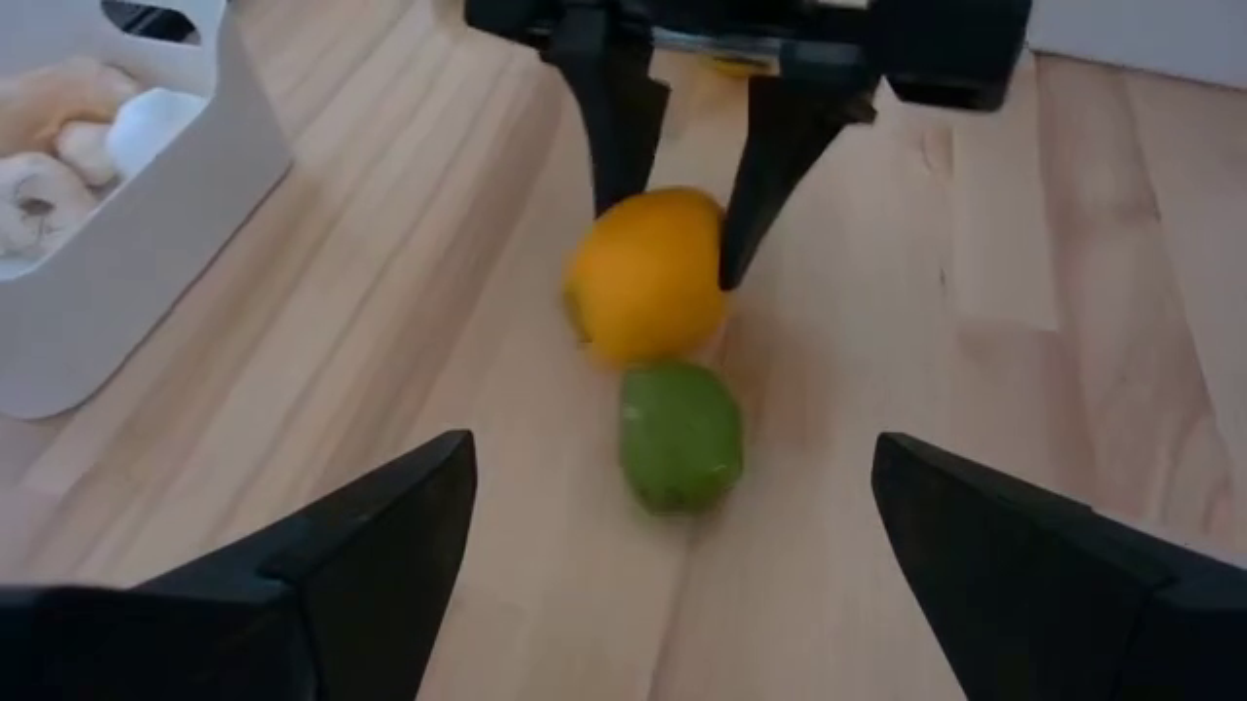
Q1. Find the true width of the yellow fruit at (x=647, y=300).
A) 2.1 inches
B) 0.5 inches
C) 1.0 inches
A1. A

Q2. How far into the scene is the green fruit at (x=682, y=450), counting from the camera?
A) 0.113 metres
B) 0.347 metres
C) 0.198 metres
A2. C

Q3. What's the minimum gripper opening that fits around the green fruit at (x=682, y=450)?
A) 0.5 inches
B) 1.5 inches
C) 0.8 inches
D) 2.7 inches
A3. B

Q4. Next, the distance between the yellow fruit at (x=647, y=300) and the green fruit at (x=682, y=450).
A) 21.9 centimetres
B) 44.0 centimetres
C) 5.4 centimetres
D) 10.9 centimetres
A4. C

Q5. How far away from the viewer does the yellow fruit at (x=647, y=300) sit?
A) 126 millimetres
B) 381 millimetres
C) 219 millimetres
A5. C

